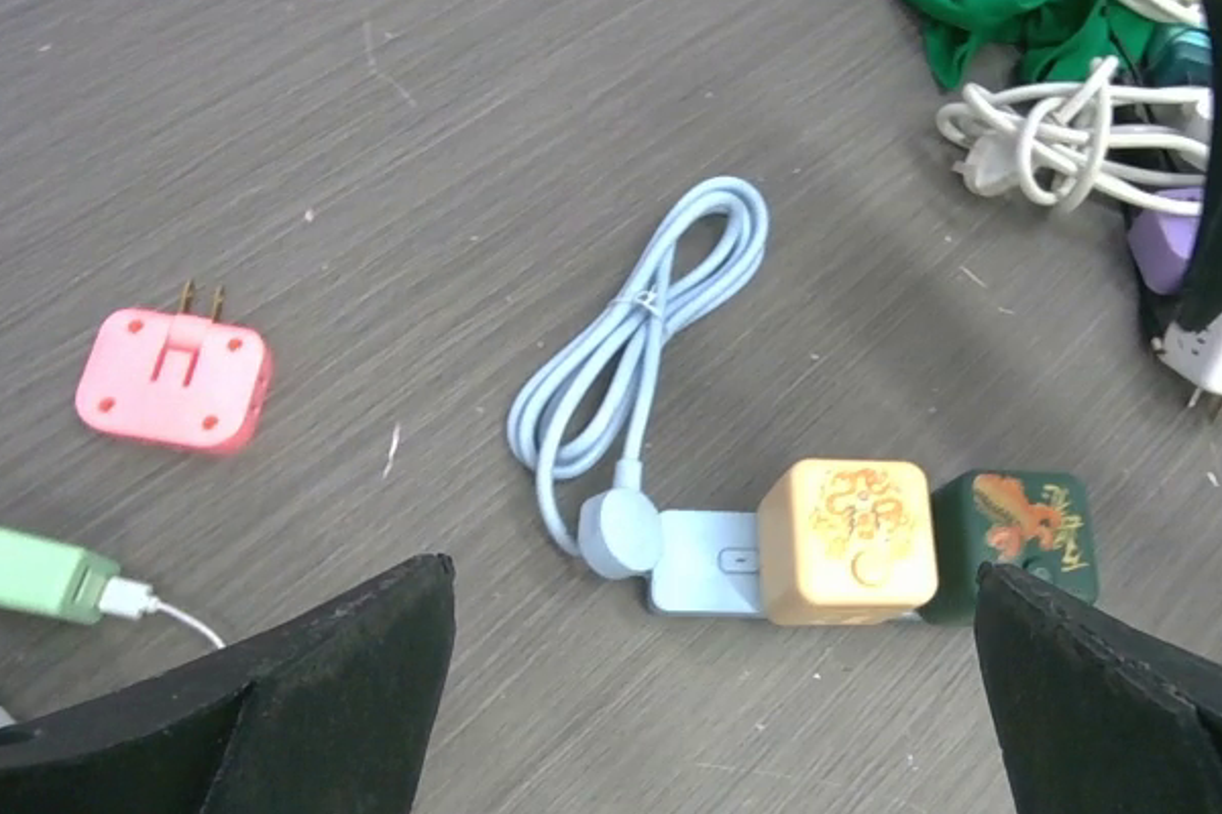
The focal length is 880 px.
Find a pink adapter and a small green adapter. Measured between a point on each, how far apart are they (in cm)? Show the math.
Pink adapter: pixel (178, 369), depth ~ 36.4 cm
Small green adapter: pixel (5, 568), depth ~ 31.1 cm
Difference across the image ~ 8.3 cm
Depth difference = 36.4 - 31.1 = 5.3 cm
Total distance = sqrt(difference across the image**2 + depth difference**2) = sqrt(8.3**2 + 5.3**2) = 9.8 cm
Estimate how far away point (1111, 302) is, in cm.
49.4
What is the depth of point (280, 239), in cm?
40.5
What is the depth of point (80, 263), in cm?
38.3
